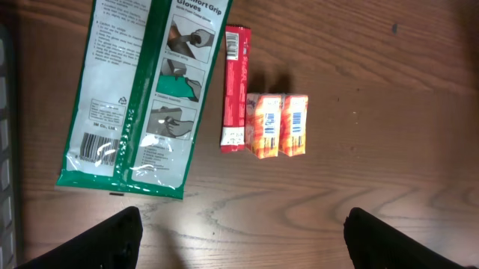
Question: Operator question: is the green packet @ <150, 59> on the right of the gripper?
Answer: no

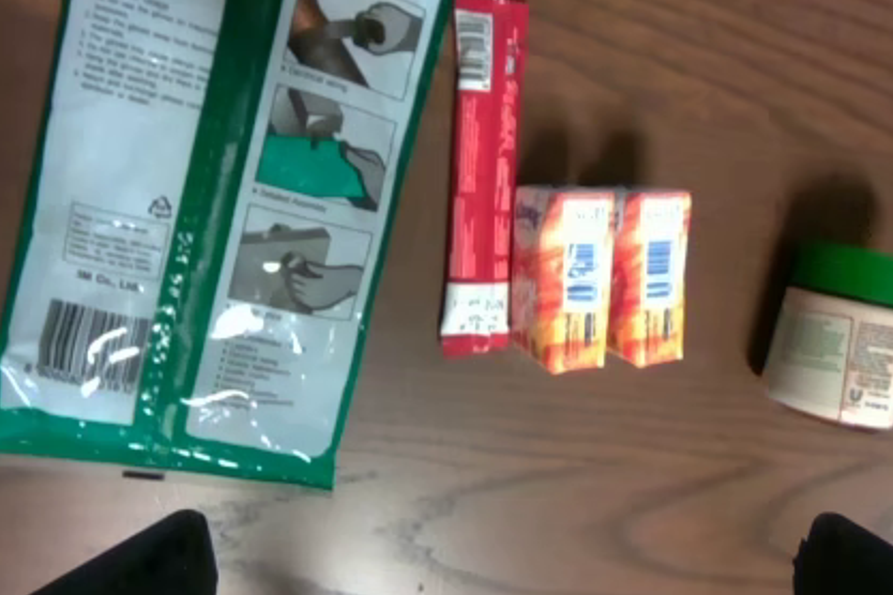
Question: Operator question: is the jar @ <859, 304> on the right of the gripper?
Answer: yes

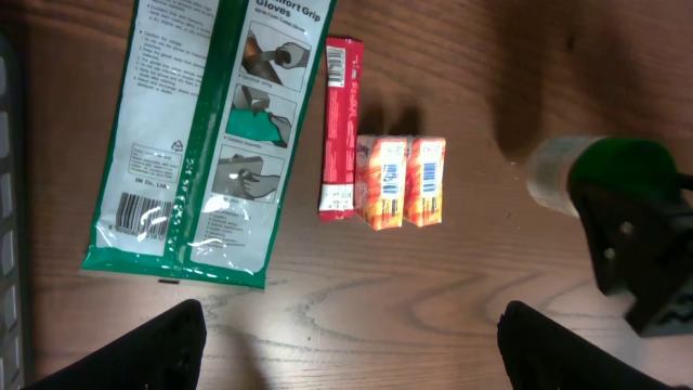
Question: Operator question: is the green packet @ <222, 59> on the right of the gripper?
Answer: no

